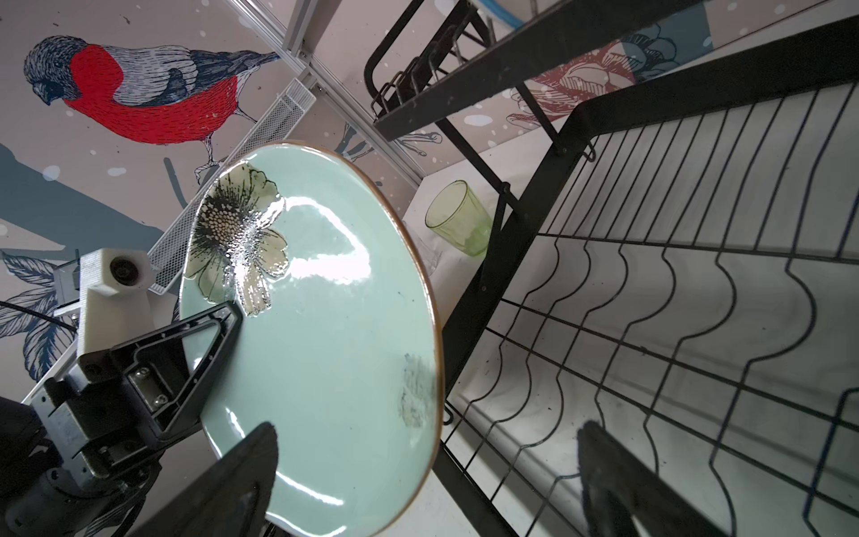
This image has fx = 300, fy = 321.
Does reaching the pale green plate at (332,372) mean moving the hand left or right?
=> left
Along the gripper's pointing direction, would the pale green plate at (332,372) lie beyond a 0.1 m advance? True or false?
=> false
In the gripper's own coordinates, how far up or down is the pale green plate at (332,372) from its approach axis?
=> 0.033 m down
